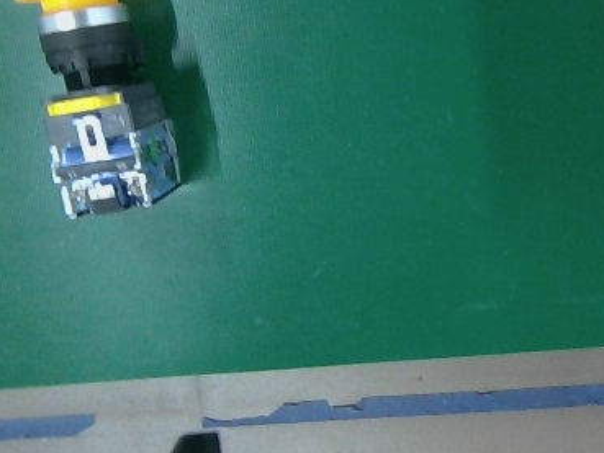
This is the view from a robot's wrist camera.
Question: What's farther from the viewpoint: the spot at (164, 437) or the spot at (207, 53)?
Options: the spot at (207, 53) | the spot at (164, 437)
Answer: the spot at (164, 437)

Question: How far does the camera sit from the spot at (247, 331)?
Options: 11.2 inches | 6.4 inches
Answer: 11.2 inches

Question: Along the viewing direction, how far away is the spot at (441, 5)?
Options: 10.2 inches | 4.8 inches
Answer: 10.2 inches

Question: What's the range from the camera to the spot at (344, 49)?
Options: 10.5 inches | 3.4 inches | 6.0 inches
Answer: 10.5 inches

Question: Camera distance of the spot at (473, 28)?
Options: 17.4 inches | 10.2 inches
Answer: 10.2 inches

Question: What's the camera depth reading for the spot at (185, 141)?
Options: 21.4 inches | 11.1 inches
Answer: 11.1 inches

